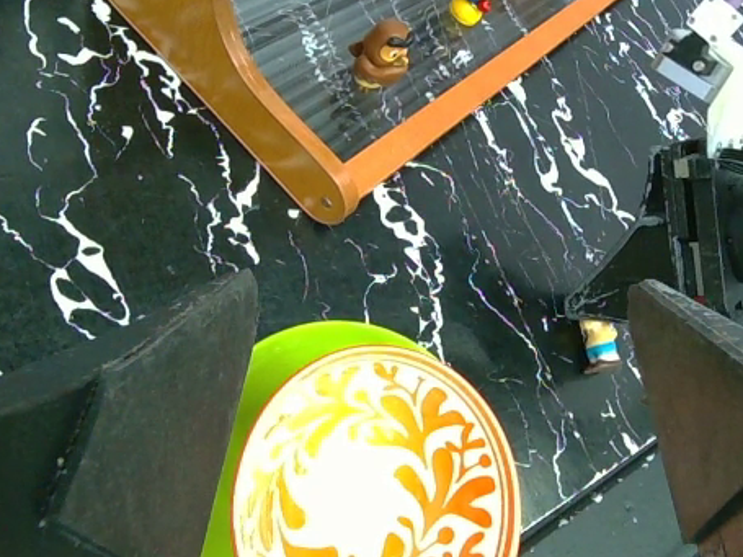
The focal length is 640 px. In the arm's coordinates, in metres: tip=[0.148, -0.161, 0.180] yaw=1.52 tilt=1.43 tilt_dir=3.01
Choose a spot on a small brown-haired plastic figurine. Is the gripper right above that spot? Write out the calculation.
Small brown-haired plastic figurine: at (381, 53)
Going straight down, the gripper lands at: (294, 409)
Gap right in the image ≈ 0.020 m
Gap up in the image ≈ 0.190 m
Image right, in the arm's axes = (cos(yaw), sin(yaw)) = (cos(1.52), sin(1.52)) = (0.051, 0.999)
Image up, in the arm's axes = (-sin(yaw), cos(yaw)) = (-0.999, 0.051)
Move = gap right × image right + gap up × image up = 0.020 × (0.051, 0.999) + 0.190 × (-0.999, 0.051) = (-0.189, 0.030) m
Goal = tip + move = (0.148, -0.161) + (-0.189, 0.030) = (-0.041, -0.131) m
Distance to move = √((-0.189)² + 0.030²) = 0.191 m
Lined up (within 0.02 m)? 0.191 ≥ 0.02, so no
